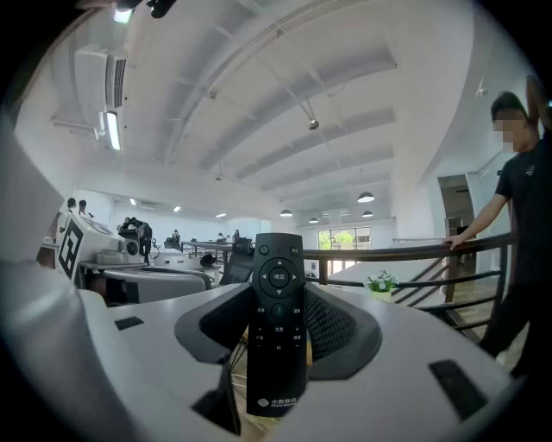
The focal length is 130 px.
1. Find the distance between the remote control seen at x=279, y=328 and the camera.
The remote control seen at x=279, y=328 sits about 3.4 in away.
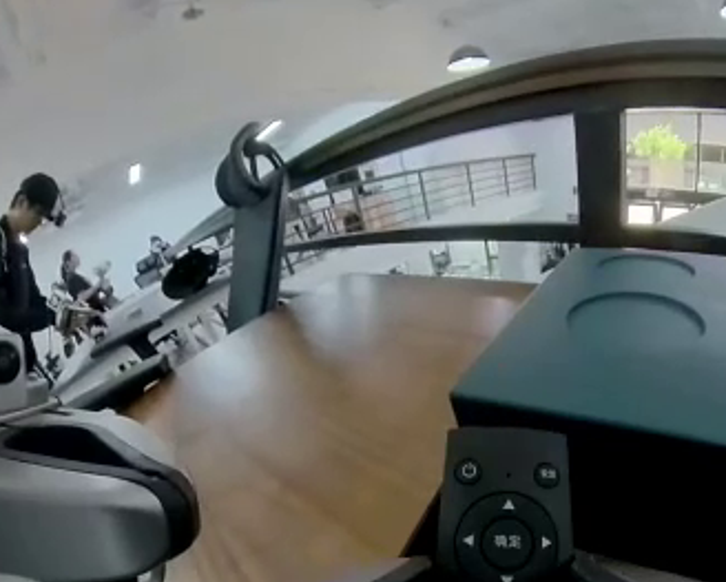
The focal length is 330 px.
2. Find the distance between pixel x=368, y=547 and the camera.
Pixel x=368, y=547 sits about 5.9 in away.
